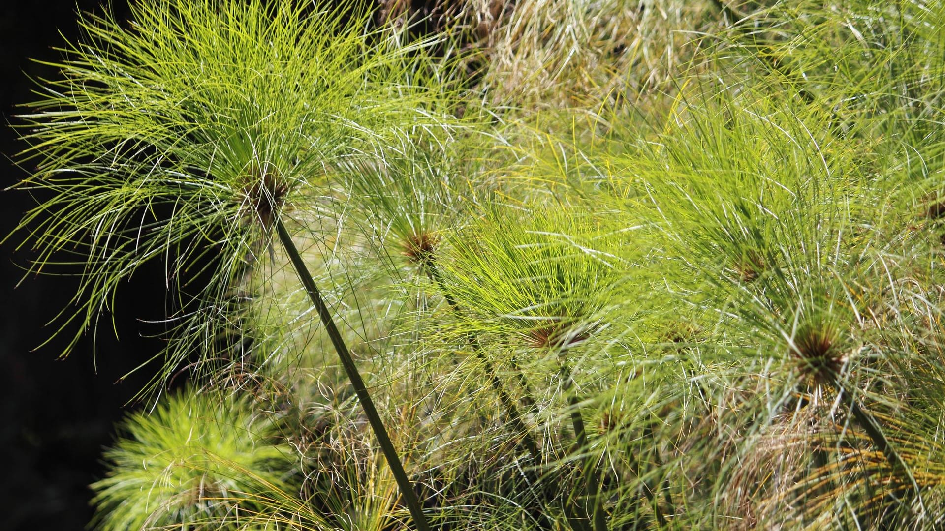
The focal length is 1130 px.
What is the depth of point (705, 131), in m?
0.927
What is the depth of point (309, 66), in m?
1.053
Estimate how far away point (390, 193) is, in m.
1.115
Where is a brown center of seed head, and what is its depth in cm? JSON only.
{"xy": [265, 197], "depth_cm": 98.5}
